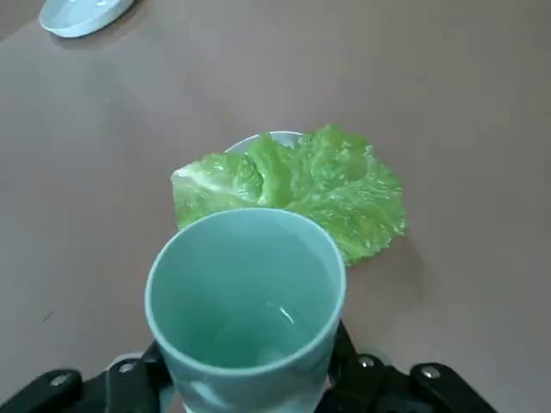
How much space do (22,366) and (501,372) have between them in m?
0.364

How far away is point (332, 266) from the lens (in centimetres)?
12.0

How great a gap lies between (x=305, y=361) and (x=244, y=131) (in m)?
0.278

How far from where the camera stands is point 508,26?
1.037ft

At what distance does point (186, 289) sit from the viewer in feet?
0.440

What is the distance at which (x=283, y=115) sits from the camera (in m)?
0.337

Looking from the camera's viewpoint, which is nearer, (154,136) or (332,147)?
(332,147)

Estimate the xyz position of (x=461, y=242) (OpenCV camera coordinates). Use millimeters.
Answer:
(133, 25, 239)

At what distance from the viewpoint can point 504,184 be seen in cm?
24.9

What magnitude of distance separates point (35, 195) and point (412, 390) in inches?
16.96

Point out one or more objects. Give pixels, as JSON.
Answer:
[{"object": "smaller grey dish", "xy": [244, 147]}]

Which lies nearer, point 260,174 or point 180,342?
point 180,342

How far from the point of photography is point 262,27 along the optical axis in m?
0.414

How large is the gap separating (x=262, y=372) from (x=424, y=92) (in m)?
0.300

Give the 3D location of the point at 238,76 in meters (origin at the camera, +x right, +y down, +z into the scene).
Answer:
(-0.044, -0.152, 0.384)

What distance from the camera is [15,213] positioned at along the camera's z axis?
1.231 ft

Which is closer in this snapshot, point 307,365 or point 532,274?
point 307,365

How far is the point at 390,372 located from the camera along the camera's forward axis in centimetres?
10.5
